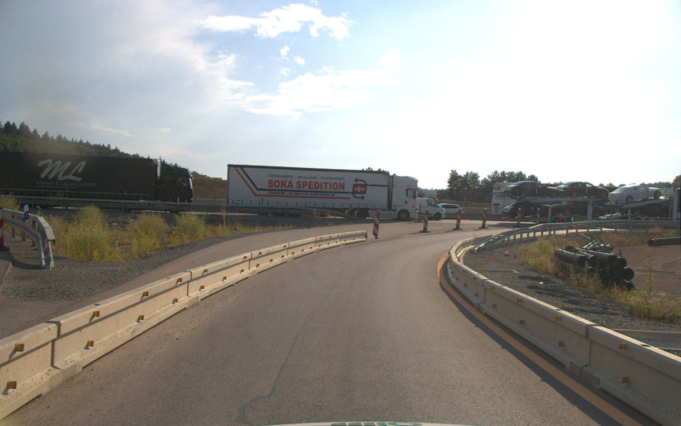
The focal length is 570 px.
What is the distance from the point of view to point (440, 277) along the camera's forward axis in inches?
577

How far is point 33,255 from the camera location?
16775mm

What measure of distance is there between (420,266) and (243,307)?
9.20m

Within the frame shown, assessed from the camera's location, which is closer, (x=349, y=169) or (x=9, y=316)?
(x=9, y=316)

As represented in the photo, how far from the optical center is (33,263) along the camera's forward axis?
14857 millimetres

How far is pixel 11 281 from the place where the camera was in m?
11.1

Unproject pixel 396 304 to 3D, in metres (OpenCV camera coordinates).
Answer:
(0.87, 1.56, 9.89)

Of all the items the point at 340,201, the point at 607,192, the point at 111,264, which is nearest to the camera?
the point at 111,264

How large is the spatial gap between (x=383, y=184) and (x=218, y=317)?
42.2m

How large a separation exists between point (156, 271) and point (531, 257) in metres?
14.0

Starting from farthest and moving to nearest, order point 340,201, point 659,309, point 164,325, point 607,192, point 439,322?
1. point 607,192
2. point 340,201
3. point 659,309
4. point 439,322
5. point 164,325

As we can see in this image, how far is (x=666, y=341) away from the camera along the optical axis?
26.3 ft

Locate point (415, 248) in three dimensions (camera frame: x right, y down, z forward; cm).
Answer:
(311, 166, 2568)

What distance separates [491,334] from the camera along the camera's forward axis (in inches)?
293

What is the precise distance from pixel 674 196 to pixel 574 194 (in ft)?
36.7

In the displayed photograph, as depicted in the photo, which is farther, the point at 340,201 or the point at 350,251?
the point at 340,201

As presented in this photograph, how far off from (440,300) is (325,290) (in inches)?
89.4

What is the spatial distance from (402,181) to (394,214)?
2929mm

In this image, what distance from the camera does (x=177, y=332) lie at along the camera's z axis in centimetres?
703

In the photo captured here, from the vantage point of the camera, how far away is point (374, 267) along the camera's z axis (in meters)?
16.3

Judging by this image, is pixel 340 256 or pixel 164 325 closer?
pixel 164 325

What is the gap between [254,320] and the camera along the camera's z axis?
25.9 feet

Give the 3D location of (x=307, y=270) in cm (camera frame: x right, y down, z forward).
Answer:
(-97, 148, 1458)
